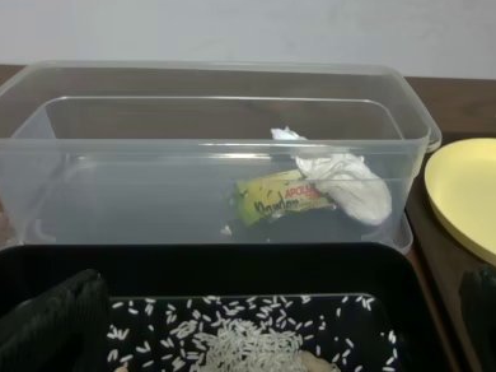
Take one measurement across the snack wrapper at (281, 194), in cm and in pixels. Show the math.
Real size ≈ 5.5 cm
Opposite edges: (235, 204), (312, 188)
Size in pixels = √((312 - 235)² + (204 - 188)²) = 79 px
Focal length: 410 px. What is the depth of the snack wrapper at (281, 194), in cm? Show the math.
Distance = focal length · real size / size in pixels = 410 · 5.5 / 79 = 28.5 cm
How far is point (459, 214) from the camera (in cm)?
35.2
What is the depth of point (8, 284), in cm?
25.0
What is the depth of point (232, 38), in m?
0.575
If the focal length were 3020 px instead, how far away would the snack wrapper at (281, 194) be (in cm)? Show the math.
Distance = focal length · real size / size in pixels = 3020 · 5.5 / 79 = 210.3 cm
